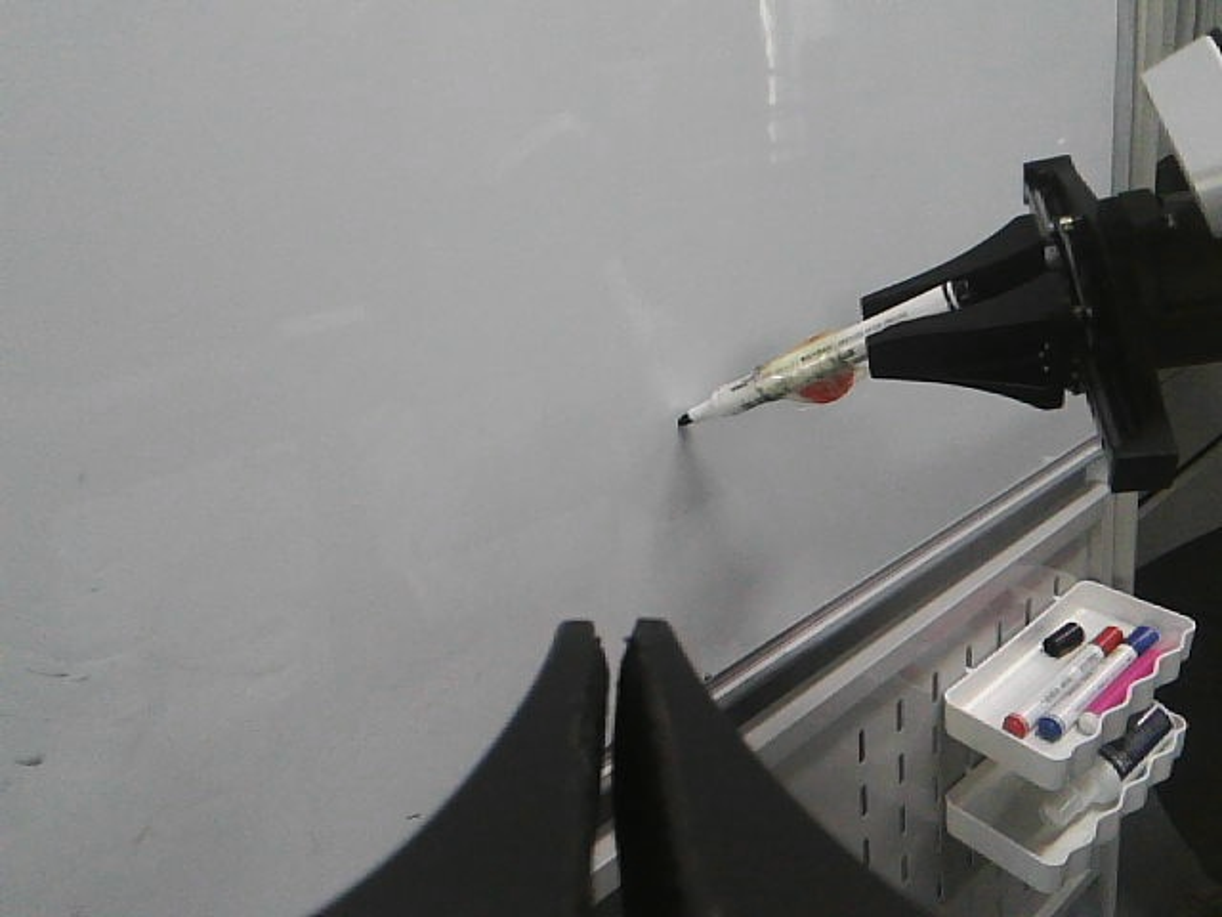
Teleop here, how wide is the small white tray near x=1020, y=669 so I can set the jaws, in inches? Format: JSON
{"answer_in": 3.7}
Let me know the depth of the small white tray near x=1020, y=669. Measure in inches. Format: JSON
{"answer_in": 26.6}
